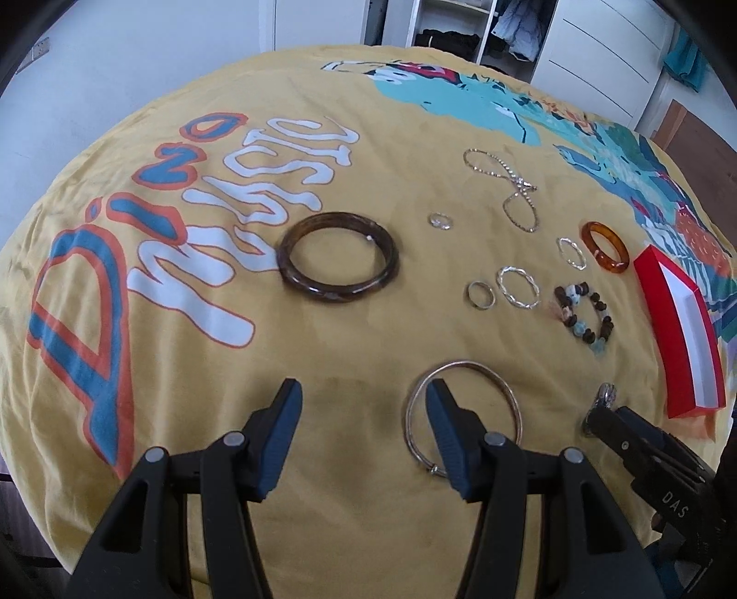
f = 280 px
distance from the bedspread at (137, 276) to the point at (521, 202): 34.2 centimetres.
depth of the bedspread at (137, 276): 14.1 centimetres.
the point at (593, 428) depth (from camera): 12.8 centimetres.
